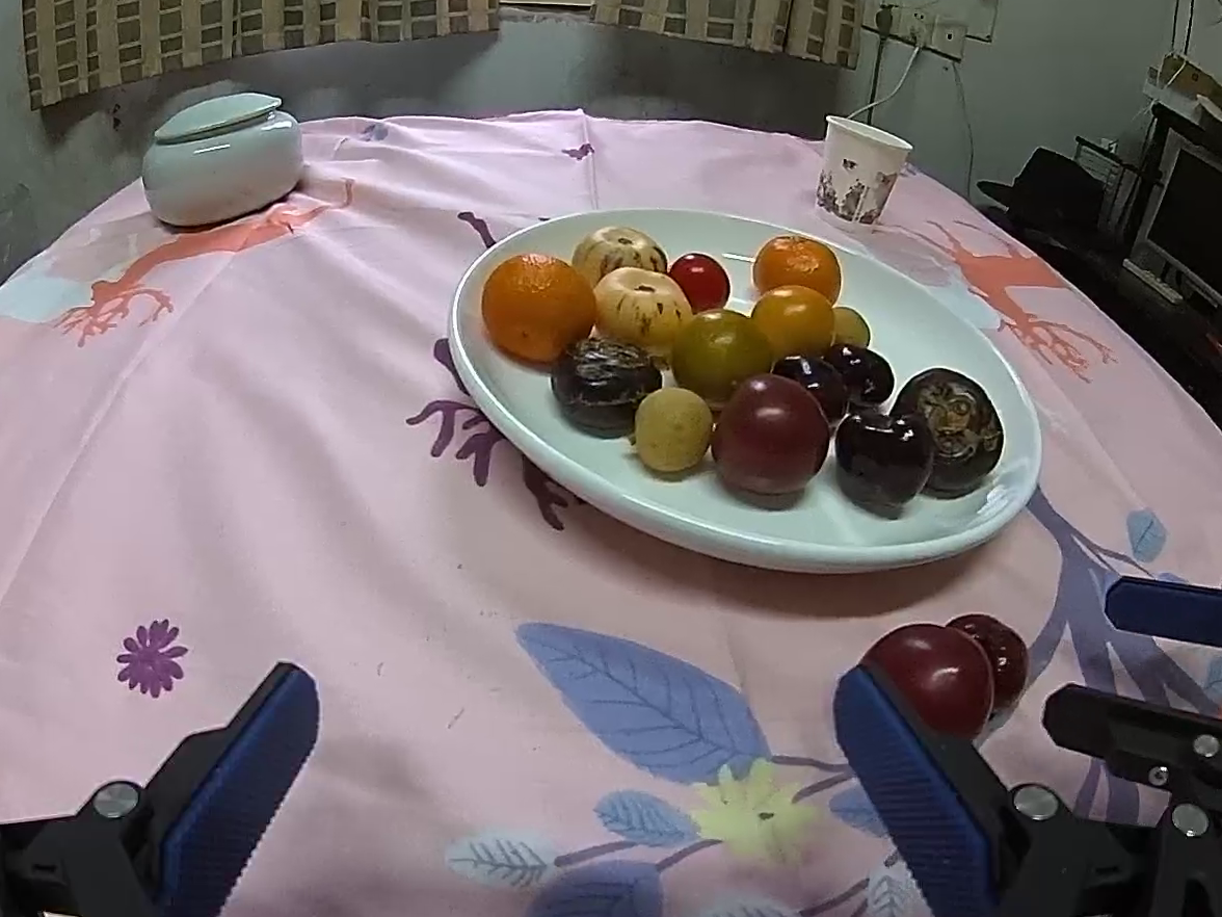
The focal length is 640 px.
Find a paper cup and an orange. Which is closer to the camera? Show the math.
Paper cup: at (865, 159), depth ≈ 39.9 cm
Orange: at (535, 300), depth ≈ 23.4 cm
Compare the depths: 23.4 < 39.9
Closer to the camera: orange
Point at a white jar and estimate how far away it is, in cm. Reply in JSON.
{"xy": [230, 155], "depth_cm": 37.6}
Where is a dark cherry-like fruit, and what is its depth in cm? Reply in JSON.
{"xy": [939, 671], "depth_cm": 13.3}
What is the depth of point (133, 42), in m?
0.71
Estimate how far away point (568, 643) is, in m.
0.17
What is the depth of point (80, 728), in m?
0.13
